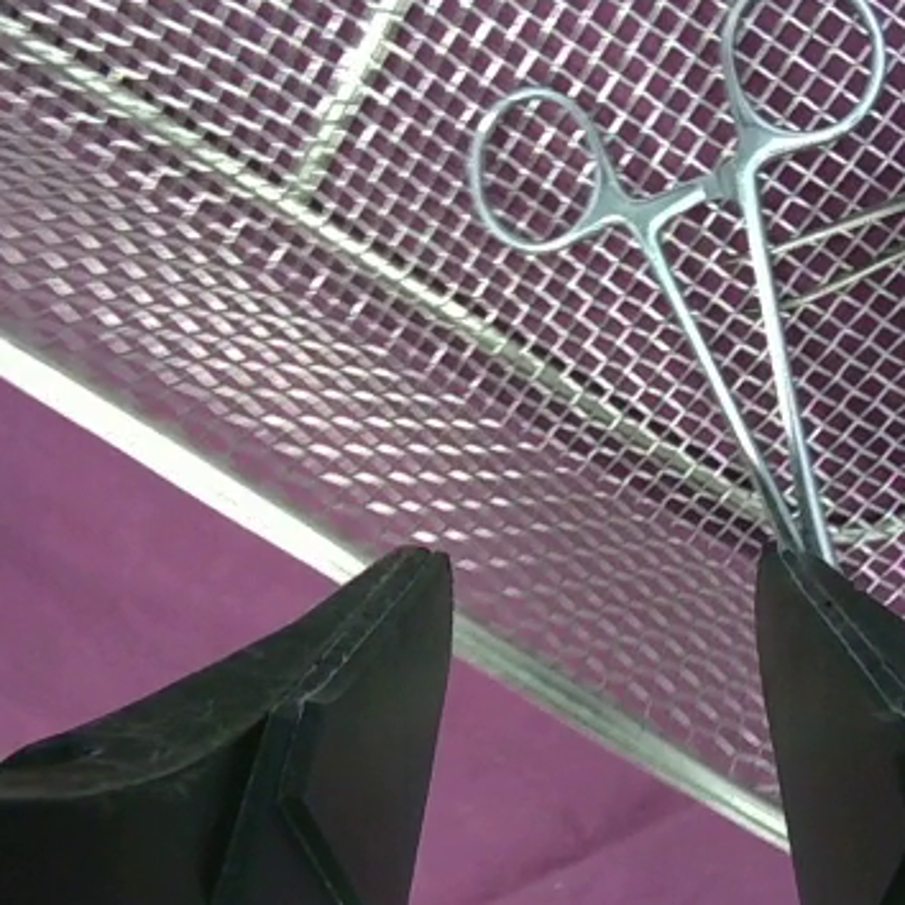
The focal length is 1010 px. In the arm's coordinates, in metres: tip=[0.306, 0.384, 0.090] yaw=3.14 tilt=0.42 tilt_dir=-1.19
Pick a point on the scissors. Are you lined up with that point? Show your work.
Scissors: at (604, 203)
Spot straight below the gripper: (646, 352)
Gap right in the image ~ -0.009 m
Gap up in the image ~ 0.033 m
Image right, in the arm's axes = (cos(yaw), sin(yaw)) = (cos(3.14), sin(3.14)) = (-1.000, 0.002)
Image up, in the arm's axes = (-sin(yaw), cos(yaw)) = (-0.002, -1.000)
Move = gap right * image right + gap up * image up = -0.009 * (-1.000, 0.002) + 0.033 * (-0.002, -1.000) = (0.009, -0.033) m
Goal = tip + move = (0.306, 0.384) + (0.009, -0.033) = (0.315, 0.351) m
Distance to move = sqrt(0.009**2 + (-0.033)**2) = 0.034 m
Lined up (within 0.02 m)? 0.034 >= 0.02, so no
